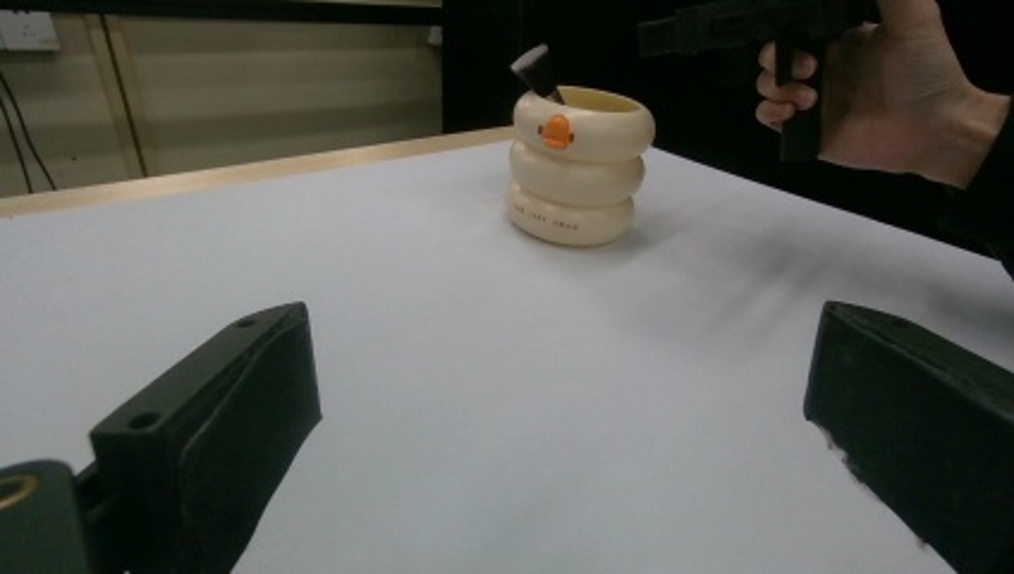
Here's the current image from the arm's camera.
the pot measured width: 3.8 inches
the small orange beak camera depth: 13.4 inches
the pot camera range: 13.8 inches
